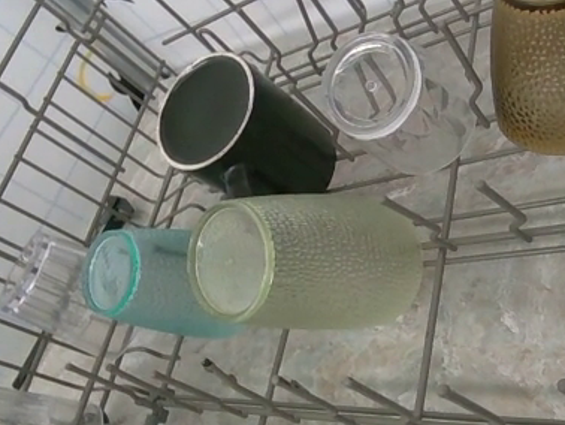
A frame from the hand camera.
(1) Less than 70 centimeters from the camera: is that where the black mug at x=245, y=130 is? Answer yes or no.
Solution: Yes
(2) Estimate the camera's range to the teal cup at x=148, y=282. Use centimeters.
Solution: 36.0 centimeters
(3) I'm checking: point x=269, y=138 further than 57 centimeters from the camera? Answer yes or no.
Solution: No
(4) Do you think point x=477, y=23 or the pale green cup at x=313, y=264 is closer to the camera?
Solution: The pale green cup at x=313, y=264
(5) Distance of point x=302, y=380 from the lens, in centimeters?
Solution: 39.4 centimeters
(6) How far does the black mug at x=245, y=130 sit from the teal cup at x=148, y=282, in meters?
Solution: 0.107 meters
